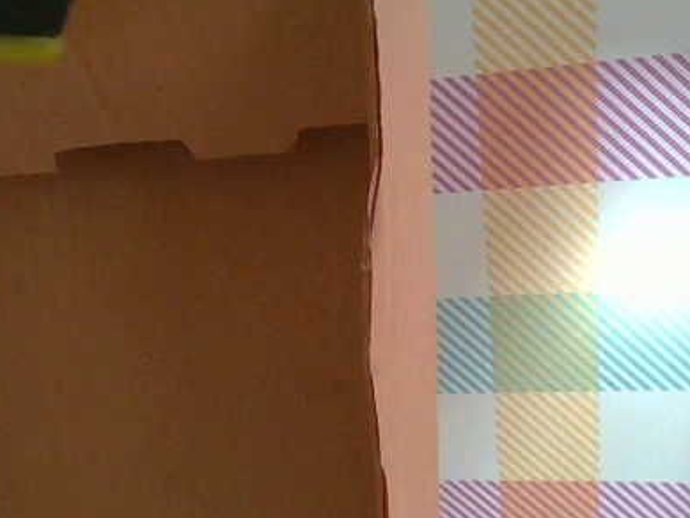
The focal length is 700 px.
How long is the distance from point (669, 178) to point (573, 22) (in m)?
0.135

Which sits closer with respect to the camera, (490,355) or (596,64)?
(596,64)

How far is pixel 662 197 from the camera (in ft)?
1.715

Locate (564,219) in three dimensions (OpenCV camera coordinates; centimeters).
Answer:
(17.3, -3.1, 54.4)

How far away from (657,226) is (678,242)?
21 millimetres

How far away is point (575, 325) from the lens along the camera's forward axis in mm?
563

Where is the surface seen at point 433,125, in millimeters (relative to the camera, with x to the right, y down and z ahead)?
(69, -103, 548)

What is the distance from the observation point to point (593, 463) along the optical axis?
59.0 cm

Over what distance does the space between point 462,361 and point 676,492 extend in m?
0.219

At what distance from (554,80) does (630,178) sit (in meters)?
0.093

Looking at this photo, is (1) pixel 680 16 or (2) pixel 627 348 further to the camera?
(2) pixel 627 348

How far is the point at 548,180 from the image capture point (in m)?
0.539

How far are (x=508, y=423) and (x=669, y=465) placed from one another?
0.141 meters

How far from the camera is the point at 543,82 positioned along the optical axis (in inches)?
20.57

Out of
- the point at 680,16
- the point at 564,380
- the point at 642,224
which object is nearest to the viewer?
the point at 680,16

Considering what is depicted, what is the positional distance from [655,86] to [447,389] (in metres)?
0.292

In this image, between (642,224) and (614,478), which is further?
(614,478)

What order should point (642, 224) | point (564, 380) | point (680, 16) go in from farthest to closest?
point (564, 380)
point (642, 224)
point (680, 16)

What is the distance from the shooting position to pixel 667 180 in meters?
0.518

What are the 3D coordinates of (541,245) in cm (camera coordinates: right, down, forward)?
(15.7, -1.0, 55.3)

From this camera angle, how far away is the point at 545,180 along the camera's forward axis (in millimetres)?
540

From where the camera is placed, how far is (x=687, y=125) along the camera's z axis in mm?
506

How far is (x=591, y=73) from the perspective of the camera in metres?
0.513
